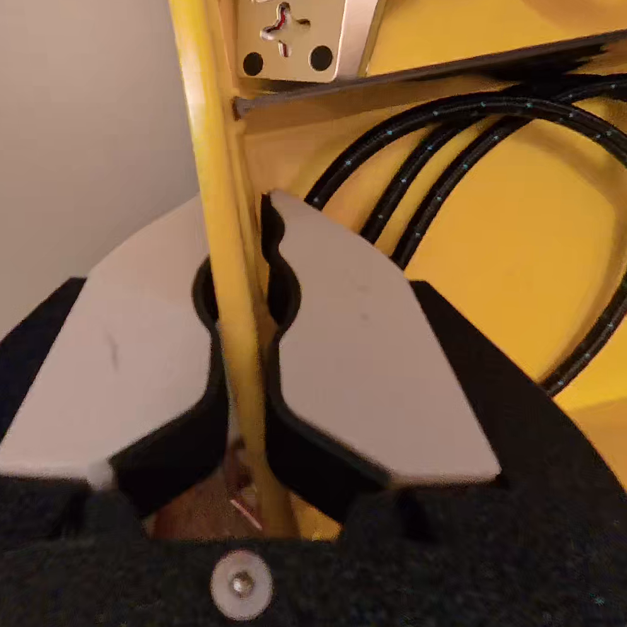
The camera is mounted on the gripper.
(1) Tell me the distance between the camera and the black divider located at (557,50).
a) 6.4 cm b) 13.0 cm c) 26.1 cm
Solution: b) 13.0 cm
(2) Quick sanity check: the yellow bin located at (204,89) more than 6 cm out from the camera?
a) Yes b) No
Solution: a) Yes
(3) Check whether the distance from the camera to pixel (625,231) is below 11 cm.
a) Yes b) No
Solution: b) No
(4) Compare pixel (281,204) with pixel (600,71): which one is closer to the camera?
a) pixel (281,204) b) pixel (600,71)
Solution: a) pixel (281,204)
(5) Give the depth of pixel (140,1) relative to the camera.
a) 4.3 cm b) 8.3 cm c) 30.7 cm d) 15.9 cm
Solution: d) 15.9 cm
